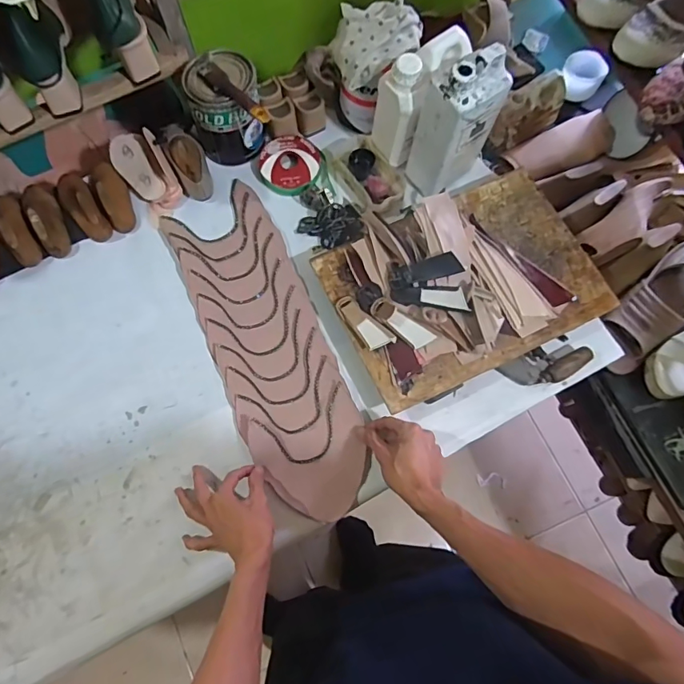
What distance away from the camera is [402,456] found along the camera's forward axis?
1.861 ft

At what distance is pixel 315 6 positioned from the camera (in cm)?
115.8

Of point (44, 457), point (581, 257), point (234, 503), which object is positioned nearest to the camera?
point (234, 503)

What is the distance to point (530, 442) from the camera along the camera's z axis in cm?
146.5

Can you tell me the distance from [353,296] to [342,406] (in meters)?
0.159

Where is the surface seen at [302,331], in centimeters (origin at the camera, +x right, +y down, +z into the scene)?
(-6.3, -1.4, 70.5)

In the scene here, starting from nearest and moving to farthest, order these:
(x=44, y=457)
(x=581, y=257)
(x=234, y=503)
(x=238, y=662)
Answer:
(x=238, y=662)
(x=234, y=503)
(x=44, y=457)
(x=581, y=257)

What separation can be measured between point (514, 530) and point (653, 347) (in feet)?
2.555

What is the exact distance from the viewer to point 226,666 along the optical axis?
1.217ft

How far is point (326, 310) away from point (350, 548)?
90.1cm

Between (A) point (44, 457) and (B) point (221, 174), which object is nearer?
(A) point (44, 457)

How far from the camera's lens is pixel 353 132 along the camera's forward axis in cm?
81.4

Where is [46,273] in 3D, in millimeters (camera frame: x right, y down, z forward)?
(-487, -111, 729)

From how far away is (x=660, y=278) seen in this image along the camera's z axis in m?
0.883

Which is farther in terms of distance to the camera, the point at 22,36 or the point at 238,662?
the point at 22,36

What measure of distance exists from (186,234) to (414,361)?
0.416 meters

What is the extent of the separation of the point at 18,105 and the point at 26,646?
762 millimetres

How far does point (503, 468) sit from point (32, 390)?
1.271 m

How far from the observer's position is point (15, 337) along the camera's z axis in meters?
0.686

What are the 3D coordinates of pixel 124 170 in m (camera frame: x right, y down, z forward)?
(-0.361, -0.281, 0.756)

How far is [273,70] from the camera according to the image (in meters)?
1.230

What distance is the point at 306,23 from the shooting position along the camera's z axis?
3.869 feet
